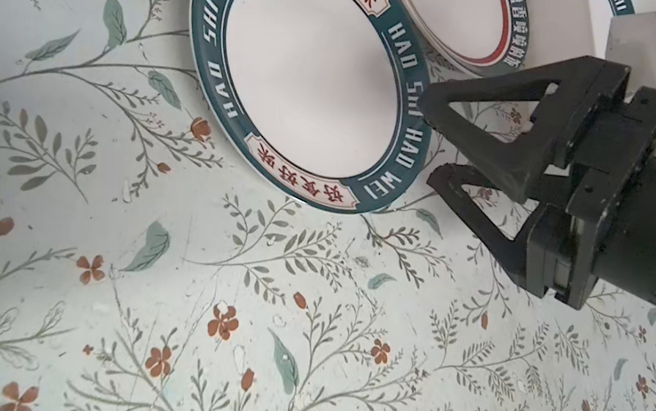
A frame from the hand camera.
In this picture, how far from the camera is point [69, 50] in m?
0.216
Could you work out the distance between point [175, 121] and point [399, 349] in m?
0.185
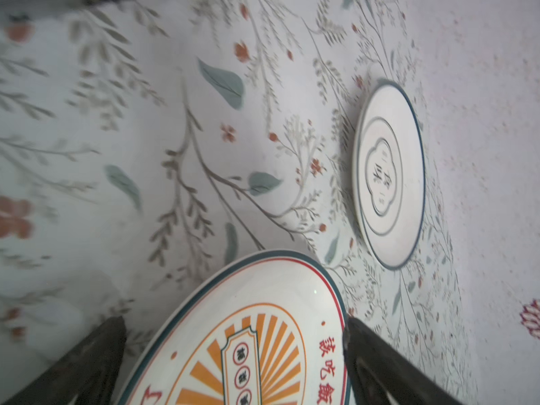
In this picture, how far from the camera is point [59, 378] in m?
0.055
Could you work out the distance between point [262, 126] and point [65, 54] in m?
0.102
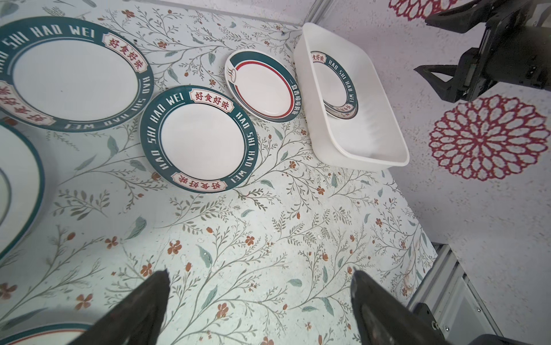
In this picture, how far from the camera is point [105, 228] in m?
0.222
Could you work out the distance between point [366, 306] and point [406, 105] in m?
0.593
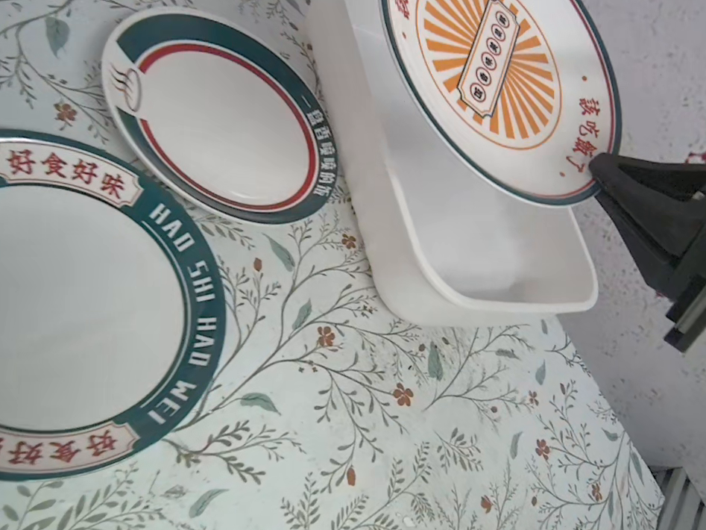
In this picture, how far from the camera is point [293, 387] in m?
0.331
Could you work out the distance between point [293, 387] and point [272, 181] in m?
0.153
